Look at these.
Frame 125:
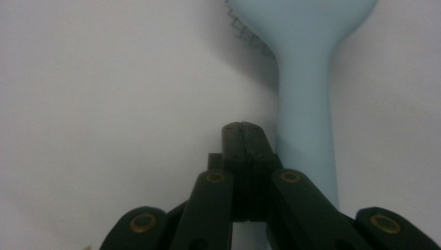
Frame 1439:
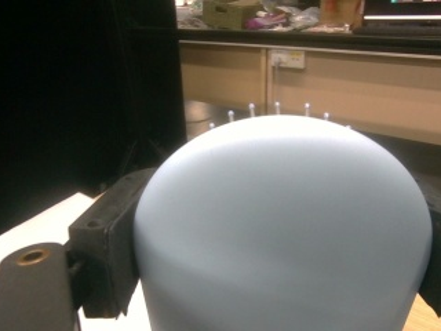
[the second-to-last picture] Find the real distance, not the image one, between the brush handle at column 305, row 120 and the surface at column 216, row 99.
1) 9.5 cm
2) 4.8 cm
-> 2
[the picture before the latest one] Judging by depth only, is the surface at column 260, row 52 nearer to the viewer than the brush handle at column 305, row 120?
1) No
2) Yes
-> 1
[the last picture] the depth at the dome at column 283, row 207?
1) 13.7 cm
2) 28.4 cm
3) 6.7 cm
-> 3
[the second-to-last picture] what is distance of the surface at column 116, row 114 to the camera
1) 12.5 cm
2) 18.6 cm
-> 1
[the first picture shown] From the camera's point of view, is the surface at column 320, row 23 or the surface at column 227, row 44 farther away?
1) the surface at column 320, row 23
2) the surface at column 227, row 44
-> 2
